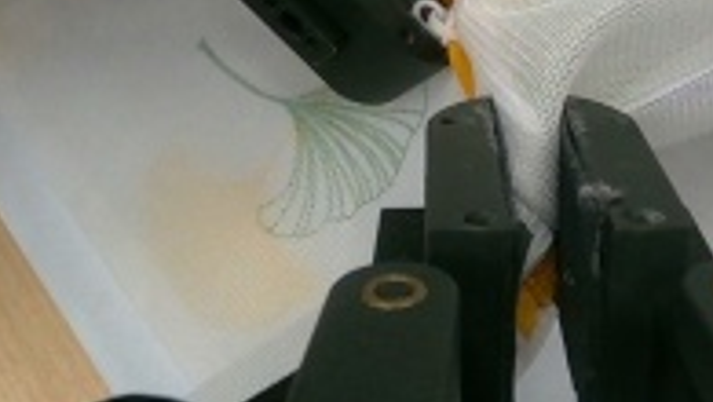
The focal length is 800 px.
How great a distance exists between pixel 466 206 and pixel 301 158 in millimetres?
109

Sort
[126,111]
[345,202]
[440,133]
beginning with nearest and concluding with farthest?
[440,133], [345,202], [126,111]

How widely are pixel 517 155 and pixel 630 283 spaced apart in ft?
0.099

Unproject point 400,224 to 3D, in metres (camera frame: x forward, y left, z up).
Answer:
(0.092, -0.005, -0.003)

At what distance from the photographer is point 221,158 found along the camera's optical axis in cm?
19.6

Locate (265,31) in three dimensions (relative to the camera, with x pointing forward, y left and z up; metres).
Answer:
(0.204, 0.022, 0.043)

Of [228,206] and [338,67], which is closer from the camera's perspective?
[338,67]

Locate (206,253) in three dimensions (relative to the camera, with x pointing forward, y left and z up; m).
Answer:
(0.190, 0.033, -0.012)

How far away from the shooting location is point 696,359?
0.066 m

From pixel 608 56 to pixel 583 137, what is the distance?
0.024 m

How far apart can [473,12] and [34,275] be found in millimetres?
143

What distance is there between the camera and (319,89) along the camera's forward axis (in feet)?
0.628

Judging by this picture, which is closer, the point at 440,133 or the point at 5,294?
the point at 440,133

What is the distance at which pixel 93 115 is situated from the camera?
0.713 ft

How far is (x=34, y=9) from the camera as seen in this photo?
239mm

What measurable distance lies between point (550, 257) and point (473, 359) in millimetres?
23

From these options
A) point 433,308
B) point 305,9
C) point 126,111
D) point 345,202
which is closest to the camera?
point 433,308

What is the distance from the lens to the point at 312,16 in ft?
0.487

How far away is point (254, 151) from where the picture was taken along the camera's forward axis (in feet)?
0.634

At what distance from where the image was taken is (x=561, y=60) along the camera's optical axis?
10.4 centimetres

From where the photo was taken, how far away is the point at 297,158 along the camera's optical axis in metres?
0.187

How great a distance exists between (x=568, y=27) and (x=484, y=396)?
0.053 metres

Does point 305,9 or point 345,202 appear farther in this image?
point 345,202
